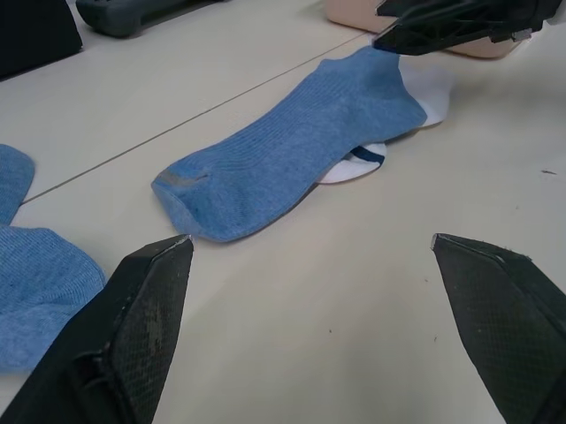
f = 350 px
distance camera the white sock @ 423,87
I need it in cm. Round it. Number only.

31

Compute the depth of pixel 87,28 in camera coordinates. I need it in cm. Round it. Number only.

49

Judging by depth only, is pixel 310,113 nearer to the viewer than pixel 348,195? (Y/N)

N.

